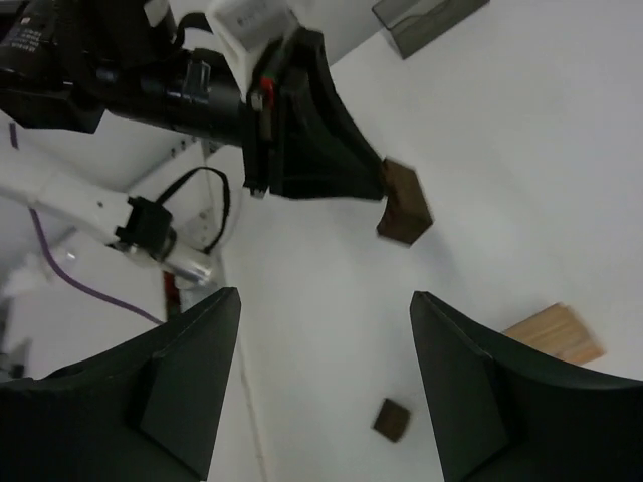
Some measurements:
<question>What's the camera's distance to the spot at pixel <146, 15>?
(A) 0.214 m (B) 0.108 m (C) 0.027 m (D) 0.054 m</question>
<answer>A</answer>
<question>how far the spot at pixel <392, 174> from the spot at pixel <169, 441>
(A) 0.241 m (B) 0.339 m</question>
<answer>A</answer>
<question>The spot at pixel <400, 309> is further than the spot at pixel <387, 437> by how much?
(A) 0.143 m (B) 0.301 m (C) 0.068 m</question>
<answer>C</answer>
